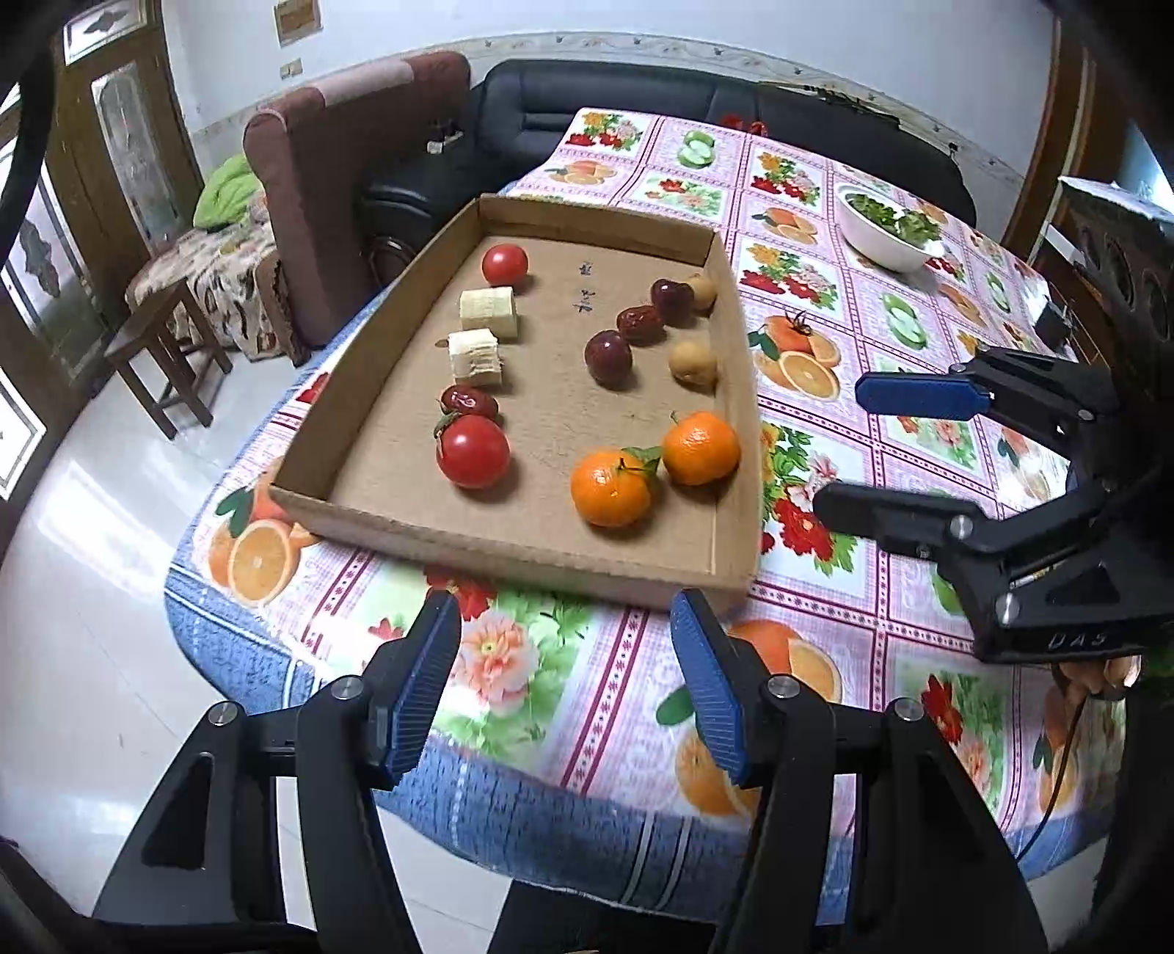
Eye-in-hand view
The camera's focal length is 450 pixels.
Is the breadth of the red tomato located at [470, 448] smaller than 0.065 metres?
yep

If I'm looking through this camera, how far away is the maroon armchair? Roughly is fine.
0.82 metres

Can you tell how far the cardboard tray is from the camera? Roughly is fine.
0.22 metres

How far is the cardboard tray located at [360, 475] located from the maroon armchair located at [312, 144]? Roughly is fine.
1.24 metres

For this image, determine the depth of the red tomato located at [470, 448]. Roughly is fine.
0.19 metres

